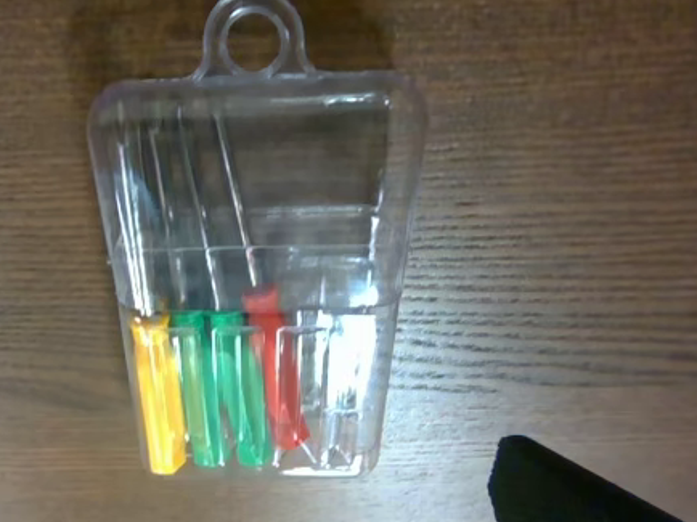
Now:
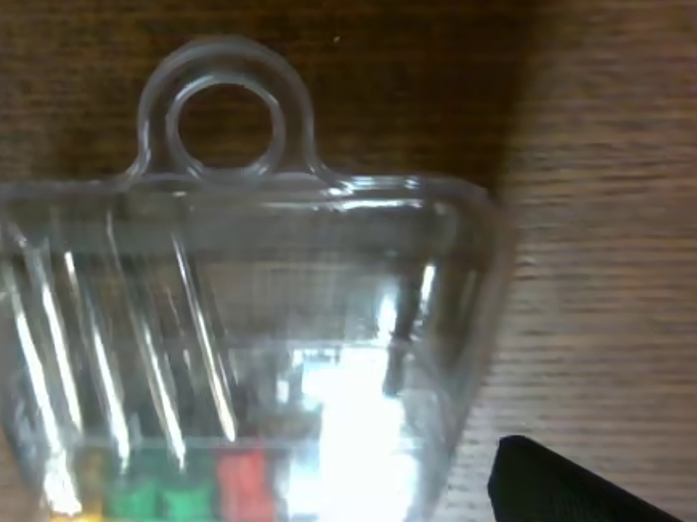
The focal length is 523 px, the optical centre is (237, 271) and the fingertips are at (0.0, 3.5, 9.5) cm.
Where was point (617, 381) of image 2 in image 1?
[531, 243]
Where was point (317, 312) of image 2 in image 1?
[309, 186]
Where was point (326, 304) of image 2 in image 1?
[319, 174]
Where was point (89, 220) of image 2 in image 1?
[167, 112]
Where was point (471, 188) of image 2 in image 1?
[410, 80]
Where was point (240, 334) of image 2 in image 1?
[258, 207]
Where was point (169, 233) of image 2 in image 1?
[216, 122]
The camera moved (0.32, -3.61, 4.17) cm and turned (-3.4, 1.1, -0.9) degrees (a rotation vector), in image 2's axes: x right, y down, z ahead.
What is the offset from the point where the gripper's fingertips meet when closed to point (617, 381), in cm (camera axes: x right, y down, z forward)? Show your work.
Same point in image 1: (531, 243)
Lens distortion: small
Without the rotation = (531, 243) rotated by (3.4, -1.1, 0.9) degrees = (520, 217)
Parallax in y = 217 − 381 = -164 px
Pixels from centre = 217 − 271 = -54 px
Depth = (focal length × move down − pixels from centre × move ahead) / parallax = (523 × (-3.61) − (-54) × 4.17) / (-164) = (-1888.03 − (-225.18)) / (-164) = -1662.85 / (-164) = 10.1 cm
Right of the camera = (x − centre x) × depth / focal length = (617 − 237) × 10.1 / 523 = 7.3 cm
Down from the camera = (y − centre y) × depth / focal length = (381 − 271) × 10.1 / 523 = 2.1 cm
Offset = (right, down, depth) − fingertips = (7.3, 2.1, 10.1) − (0.0, 3.5, 9.5) = (7.3, -1.4, 0.6) cm
Between the fingers? no
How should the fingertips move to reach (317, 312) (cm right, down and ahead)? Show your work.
Same point in image 1: (309, 186)
Lens distortion: small
Without the rotation = (309, 186) rotated by (3.4, -1.1, 0.9) degrees = (301, 155)
Parallax in y = 155 − 312 = -157 px
Pixels from centre = 155 − 271 = -116 px
Depth = (focal length × move down − pixels from centre × move ahead) / parallax = (523 × (-3.61) − (-116) × 4.17) / (-157) = (-1888.03 − (-483.72)) / (-157) = -1404.31 / (-157) = 8.9 cm
Right of the camera = (x − centre x) × depth / focal length = (317 − 237) × 8.9 / 523 = 1.4 cm
Down from the camera = (y − centre y) × depth / focal length = (312 − 271) × 8.9 / 523 = 0.7 cm
Offset = (right, down, depth) − fingertips = (1.4, 0.7, 8.9) − (0.0, 3.5, 9.5) = (1.4, -2.8, -0.6) cm
Between the fingers? no
